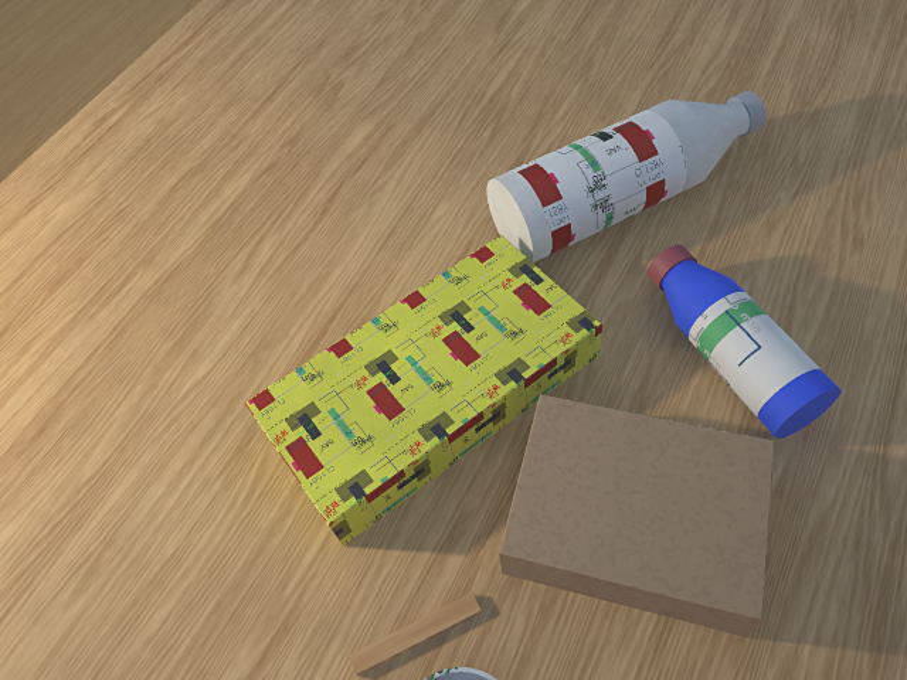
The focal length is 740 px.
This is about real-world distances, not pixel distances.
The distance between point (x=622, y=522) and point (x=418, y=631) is 0.12 metres.
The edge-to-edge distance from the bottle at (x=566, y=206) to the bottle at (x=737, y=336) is 0.05 metres.
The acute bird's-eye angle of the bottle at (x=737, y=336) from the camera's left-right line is 63 deg.
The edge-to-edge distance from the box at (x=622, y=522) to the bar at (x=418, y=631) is 0.02 metres.
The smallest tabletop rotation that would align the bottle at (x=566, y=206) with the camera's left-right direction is 27 deg.
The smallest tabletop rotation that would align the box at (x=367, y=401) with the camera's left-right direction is 37 deg.
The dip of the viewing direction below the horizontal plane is 56 deg.
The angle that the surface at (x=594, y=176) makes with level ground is 32 deg.
